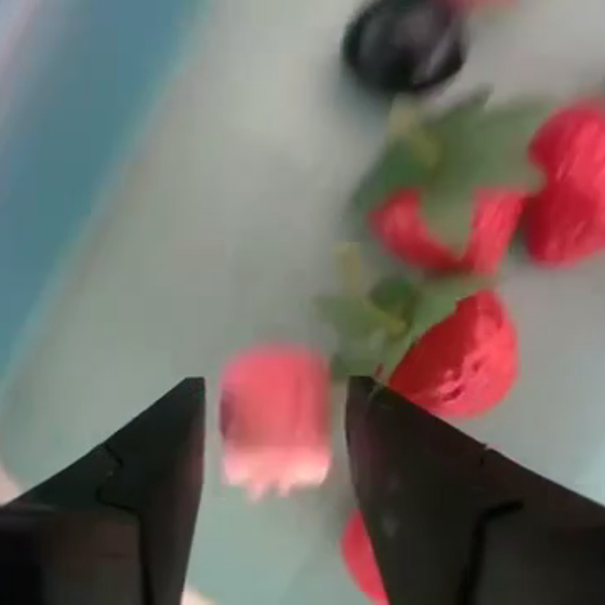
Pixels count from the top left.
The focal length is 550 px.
The forward distance from the fingertips along the gripper's axis to the dark berry is 3.3 cm.
The lateral correction needed for the dark berry is to the right.
